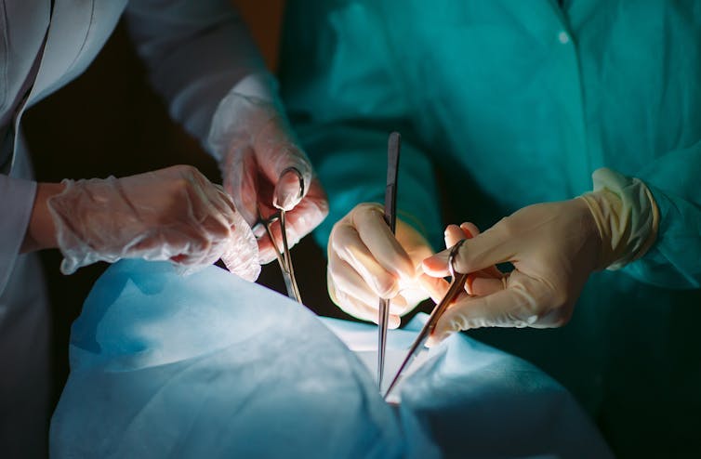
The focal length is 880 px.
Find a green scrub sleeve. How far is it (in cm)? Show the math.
Position in the image: (366, 176)
Endpoints: (297, 133), (439, 213)
Apparent size = √((439 - 297)² + (213 - 133)²) = 163 px
True size ≈ 16.8 cm
Depth = focal length × true size / apparent size = 880 × 16.8 / 163 = 90.7 cm
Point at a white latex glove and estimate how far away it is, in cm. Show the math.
Position in the image: (548, 256)
Endpoints: (429, 342), (652, 199)
Apparent size = √((652 - 429)² + (342 - 199)²) = 265 px
True size ≈ 21.0 cm
Depth = focal length × true size / apparent size = 880 × 21.0 / 265 = 69.7 cm
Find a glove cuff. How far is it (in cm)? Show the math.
Position in the image: (622, 217)
Endpoints: (615, 171), (629, 262)
Apparent size = √((629 - 615)² + (262 - 171)²) = 92 px
True size ≈ 7.5 cm
Depth = focal length × true size / apparent size = 880 × 7.5 / 92 = 71.7 cm
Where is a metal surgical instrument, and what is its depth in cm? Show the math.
Position in the image: (392, 225)
Endpoints: (379, 388), (394, 132)
Apparent size = √((394 - 379)² + (388 - 132)²) = 256 px
True size ≈ 20.5 cm
Depth = focal length × true size / apparent size = 880 × 20.5 / 256 = 70.5 cm
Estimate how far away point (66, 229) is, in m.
0.65
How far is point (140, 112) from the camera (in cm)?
109.4
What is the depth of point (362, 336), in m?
0.74
